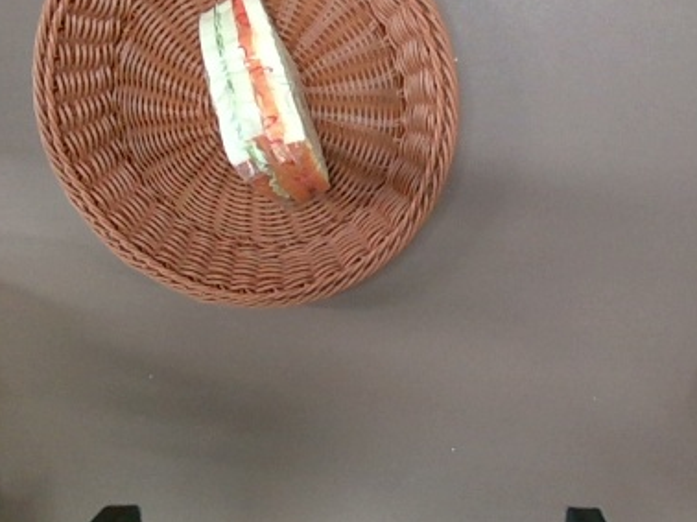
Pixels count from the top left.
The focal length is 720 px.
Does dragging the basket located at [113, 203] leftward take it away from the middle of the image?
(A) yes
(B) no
A
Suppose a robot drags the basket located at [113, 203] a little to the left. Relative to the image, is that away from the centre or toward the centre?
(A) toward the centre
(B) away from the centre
B
